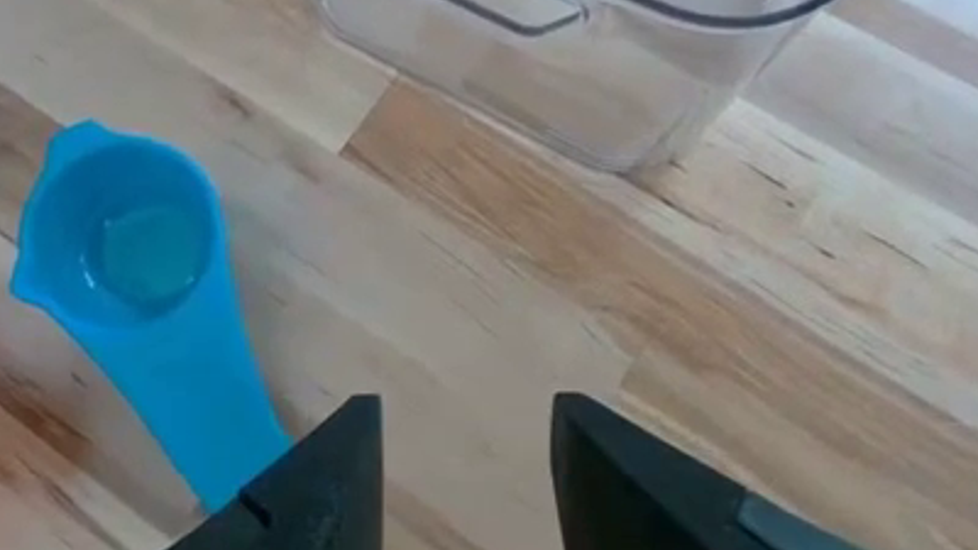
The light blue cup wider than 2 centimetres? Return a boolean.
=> true
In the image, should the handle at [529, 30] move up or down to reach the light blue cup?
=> down
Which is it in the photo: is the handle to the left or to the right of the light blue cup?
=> right
